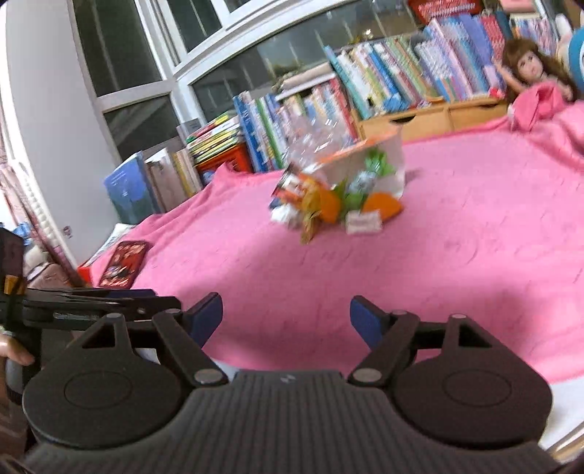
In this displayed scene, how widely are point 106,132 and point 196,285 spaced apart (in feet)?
2.622

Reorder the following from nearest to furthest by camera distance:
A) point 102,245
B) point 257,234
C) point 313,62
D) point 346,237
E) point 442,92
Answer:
point 346,237 < point 257,234 < point 442,92 < point 102,245 < point 313,62

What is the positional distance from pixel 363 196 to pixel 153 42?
125.2 centimetres

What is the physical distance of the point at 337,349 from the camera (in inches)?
7.54

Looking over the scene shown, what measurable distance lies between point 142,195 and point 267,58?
2.377 ft

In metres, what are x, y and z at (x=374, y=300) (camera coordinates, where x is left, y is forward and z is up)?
(-0.069, 0.211, -0.055)

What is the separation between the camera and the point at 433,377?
51mm

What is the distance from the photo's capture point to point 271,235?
16.32 inches

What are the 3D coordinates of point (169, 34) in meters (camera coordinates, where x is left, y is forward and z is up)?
(0.568, 0.935, 0.943)

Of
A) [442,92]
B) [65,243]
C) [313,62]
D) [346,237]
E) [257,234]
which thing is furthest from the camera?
[313,62]

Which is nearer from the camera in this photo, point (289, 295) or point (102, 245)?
point (289, 295)

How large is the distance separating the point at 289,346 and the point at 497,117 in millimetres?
690

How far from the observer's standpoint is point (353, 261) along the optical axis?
27.3 centimetres

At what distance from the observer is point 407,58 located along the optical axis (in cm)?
56.8

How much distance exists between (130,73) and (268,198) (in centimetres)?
92.0

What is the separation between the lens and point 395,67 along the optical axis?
597 mm

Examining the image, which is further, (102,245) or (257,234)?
(102,245)

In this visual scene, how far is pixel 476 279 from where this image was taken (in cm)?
17.8

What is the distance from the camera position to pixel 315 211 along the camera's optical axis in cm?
34.5

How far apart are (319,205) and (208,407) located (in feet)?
1.024

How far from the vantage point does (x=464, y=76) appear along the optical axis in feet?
1.612

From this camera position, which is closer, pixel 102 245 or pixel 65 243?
pixel 65 243

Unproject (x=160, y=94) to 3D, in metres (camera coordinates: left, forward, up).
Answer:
(0.572, 0.985, 0.614)
